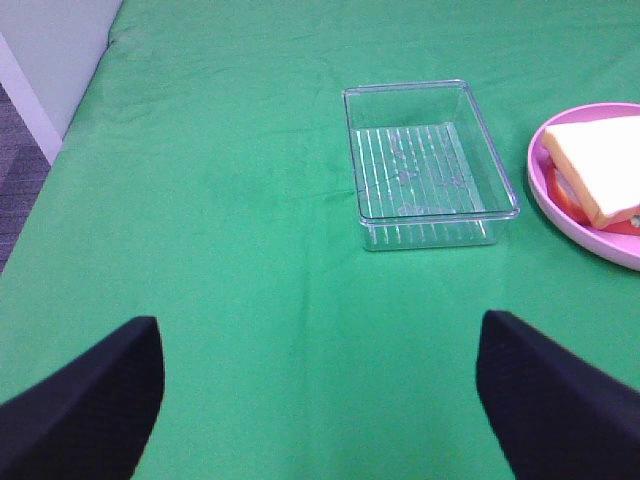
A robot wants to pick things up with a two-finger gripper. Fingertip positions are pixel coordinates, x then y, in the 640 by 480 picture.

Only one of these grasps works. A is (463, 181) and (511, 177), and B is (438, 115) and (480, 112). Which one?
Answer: A

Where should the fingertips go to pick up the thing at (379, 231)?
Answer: [[454, 153], [499, 147]]

